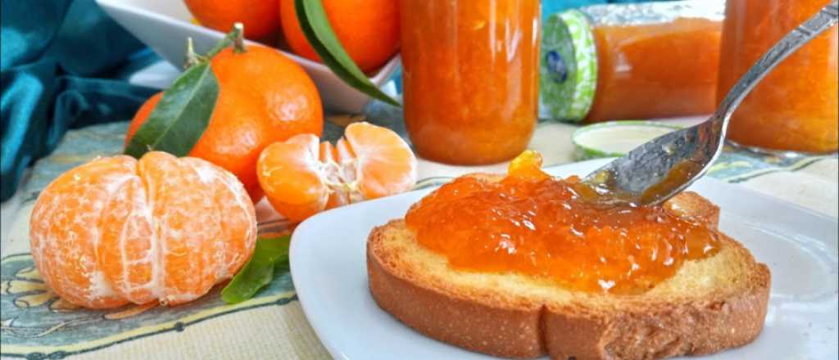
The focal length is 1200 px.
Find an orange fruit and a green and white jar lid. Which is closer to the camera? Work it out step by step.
Orange fruit: pixel (140, 230), depth ≈ 35.5 cm
Green and white jar lid: pixel (567, 67), depth ≈ 54.1 cm
Compare the depths: 35.5 < 54.1
Closer: orange fruit
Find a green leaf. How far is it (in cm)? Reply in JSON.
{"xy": [179, 114], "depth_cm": 41.5}
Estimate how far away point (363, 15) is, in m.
0.493
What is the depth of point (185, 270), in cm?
35.9
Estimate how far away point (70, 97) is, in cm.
58.6
